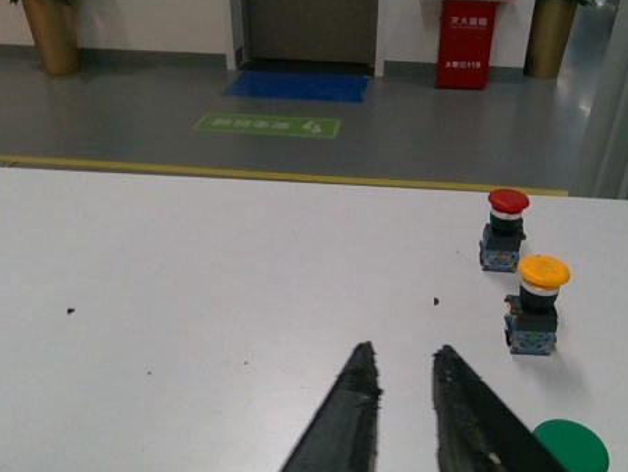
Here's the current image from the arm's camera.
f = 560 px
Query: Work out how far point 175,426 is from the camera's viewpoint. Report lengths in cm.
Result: Approx. 37.9 centimeters
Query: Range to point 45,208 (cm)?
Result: Approx. 64.8 centimeters
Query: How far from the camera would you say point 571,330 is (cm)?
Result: Approx. 45.1 centimeters
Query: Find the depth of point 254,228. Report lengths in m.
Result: Approx. 0.601 meters
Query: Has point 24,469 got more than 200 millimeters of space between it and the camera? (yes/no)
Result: Yes
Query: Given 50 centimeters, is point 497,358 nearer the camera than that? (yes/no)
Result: Yes
